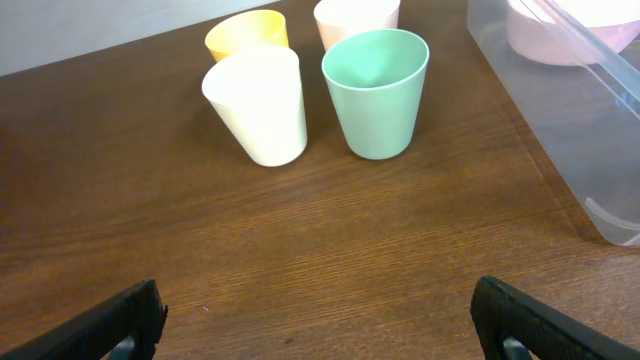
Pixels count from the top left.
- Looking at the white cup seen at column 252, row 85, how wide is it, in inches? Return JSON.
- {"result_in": 3}
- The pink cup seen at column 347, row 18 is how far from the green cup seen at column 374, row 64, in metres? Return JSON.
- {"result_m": 0.06}
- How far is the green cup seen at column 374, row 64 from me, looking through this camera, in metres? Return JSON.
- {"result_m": 0.27}
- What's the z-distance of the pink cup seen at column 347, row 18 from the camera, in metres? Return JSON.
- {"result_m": 0.30}
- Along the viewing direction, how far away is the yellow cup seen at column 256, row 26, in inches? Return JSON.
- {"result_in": 13}
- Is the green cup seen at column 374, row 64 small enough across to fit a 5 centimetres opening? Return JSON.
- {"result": false}
